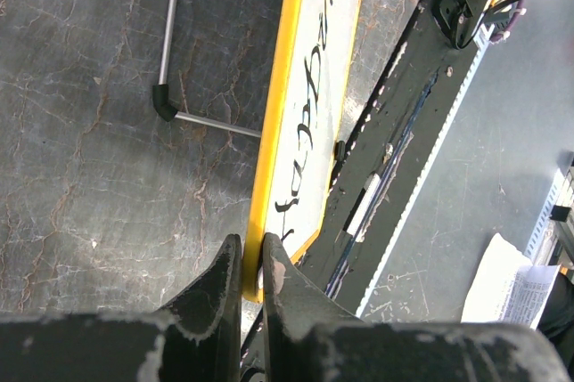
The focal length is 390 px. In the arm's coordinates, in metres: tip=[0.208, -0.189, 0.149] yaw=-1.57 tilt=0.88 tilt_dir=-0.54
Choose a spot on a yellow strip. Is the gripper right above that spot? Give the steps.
Yellow strip: pixel (258, 201)
Where the gripper would land: (144, 194)
Gap right in the image ≈ -0.007 m (measured parallel to the ground, though from here the point appears right of the landing spot)
Gap up in the image ≈ 0.019 m
Image right, in the arm's axes = (cos(yaw), sin(yaw)) = (cos(-1.57), sin(-1.57)) = (0.001, -1.000)
Image up, in the arm's axes = (-sin(yaw), cos(yaw)) = (1.000, 0.001)
Move = gap right · image right + gap up · image up = -0.007 · (0.001, -1.000) + 0.019 · (1.000, 0.001) = (0.019, 0.007) m
Goal = tip + move = (0.208, -0.189) + (0.019, 0.007) = (0.227, -0.182) m
Length of the move = √(0.019² + 0.007²) = 0.02025 m
Lined up (within 0.02 m)? 0.02025 ≥ 0.02, so no
